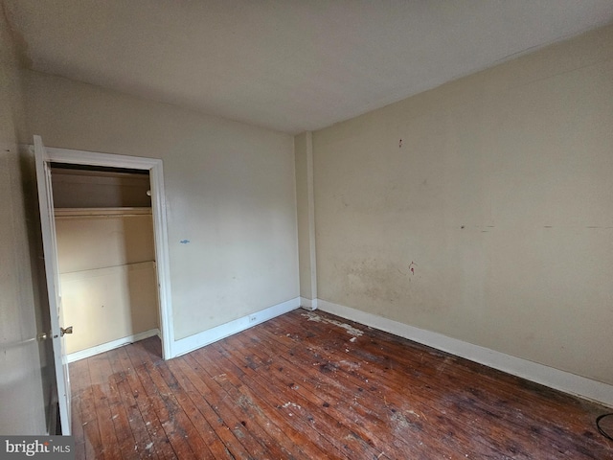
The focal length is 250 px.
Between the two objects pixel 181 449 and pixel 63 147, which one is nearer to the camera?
pixel 181 449

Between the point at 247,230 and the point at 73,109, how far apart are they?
202 cm

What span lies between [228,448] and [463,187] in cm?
286

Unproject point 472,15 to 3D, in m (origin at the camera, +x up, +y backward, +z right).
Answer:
(1.36, -1.61, 1.06)

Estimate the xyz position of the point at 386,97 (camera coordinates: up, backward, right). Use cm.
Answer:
(143, -274, 86)

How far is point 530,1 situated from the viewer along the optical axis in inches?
59.5

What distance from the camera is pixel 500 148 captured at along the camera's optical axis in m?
2.23

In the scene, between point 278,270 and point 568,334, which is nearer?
point 568,334

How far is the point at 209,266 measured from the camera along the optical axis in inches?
120

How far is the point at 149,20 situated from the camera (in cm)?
154

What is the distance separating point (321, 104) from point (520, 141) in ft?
6.24

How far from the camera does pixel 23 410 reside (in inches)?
46.4

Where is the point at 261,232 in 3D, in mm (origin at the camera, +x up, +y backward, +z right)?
(-34, -3592, -631)

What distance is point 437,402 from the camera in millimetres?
1992

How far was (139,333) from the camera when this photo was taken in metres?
3.17

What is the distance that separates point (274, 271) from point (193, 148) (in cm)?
196

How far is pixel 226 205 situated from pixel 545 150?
10.3 ft

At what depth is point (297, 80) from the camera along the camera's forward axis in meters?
2.30

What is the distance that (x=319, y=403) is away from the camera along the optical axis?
6.61 feet

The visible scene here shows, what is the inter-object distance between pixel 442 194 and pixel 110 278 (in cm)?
383

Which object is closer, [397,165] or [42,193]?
[42,193]

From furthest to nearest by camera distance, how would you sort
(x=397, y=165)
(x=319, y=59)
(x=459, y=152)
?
1. (x=397, y=165)
2. (x=459, y=152)
3. (x=319, y=59)

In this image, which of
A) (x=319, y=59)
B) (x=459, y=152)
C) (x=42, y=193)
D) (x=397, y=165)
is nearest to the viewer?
(x=42, y=193)
